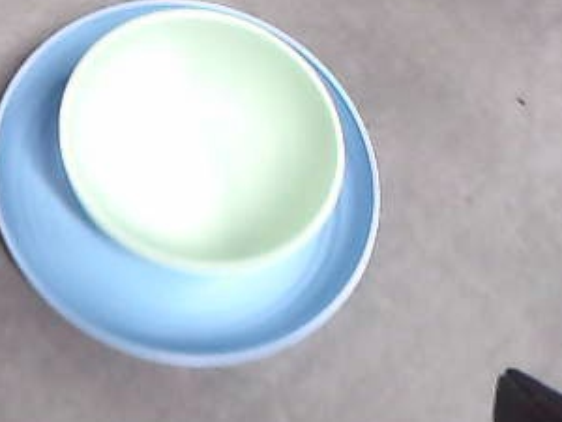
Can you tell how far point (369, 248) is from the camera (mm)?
439 mm.
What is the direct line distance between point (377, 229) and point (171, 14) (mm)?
161 mm.
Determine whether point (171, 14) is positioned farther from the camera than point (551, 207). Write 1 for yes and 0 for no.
0
